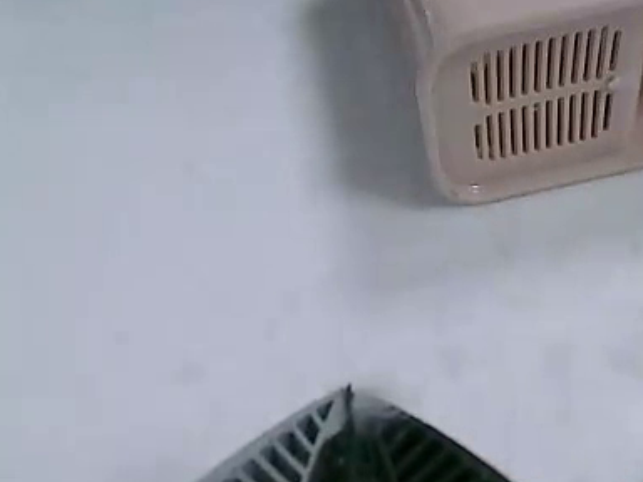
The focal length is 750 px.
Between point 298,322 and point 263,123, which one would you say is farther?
point 263,123

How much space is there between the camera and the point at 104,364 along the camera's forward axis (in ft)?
0.796

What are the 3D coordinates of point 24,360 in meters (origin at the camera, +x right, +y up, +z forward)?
(-0.094, -0.038, 0.251)

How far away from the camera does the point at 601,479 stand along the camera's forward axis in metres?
0.186

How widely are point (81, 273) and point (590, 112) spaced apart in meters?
0.176

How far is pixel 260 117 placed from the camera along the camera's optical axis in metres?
0.303

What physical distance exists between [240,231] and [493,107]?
0.318ft

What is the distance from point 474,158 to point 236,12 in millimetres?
160

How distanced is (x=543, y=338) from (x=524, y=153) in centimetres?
6.2

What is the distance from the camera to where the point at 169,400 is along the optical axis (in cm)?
22.9

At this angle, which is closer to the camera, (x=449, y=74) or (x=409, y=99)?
(x=449, y=74)

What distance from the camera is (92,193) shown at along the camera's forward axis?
0.964 feet

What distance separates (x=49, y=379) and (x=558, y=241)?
165mm

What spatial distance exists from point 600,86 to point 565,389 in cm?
9.0

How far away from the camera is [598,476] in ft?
0.612

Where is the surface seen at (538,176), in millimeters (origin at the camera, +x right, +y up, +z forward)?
(72, 22, 247)

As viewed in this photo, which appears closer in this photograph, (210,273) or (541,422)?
(541,422)

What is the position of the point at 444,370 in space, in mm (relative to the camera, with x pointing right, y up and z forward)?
(35, -37, 215)

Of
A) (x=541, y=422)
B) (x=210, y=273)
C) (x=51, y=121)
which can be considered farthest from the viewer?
(x=51, y=121)

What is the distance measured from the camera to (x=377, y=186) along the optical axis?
0.266 m

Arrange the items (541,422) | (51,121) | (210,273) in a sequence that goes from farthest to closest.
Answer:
(51,121)
(210,273)
(541,422)

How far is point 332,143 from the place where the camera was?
0.935 ft

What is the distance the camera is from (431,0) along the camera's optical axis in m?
0.211
